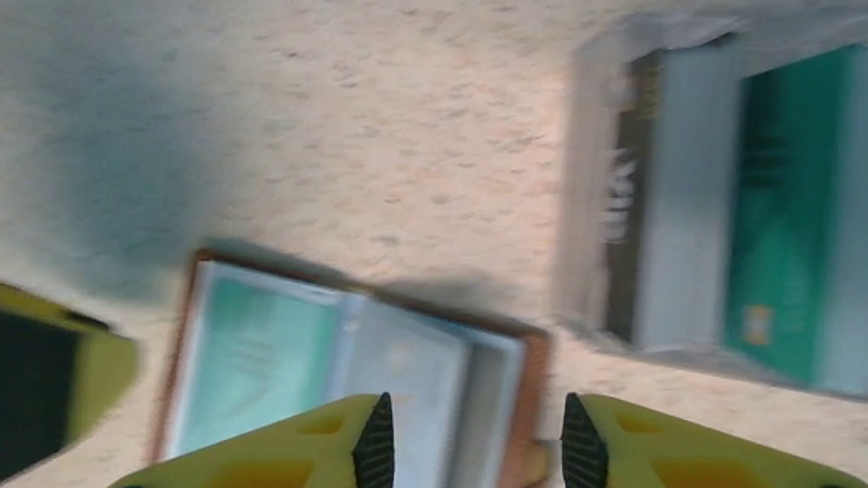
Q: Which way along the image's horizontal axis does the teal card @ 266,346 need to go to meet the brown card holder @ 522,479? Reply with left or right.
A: Right.
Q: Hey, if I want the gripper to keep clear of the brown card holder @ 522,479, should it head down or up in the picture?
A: Up.
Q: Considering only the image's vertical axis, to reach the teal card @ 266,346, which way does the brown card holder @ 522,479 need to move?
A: Up.
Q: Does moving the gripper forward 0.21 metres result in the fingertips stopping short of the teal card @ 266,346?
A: Nope.
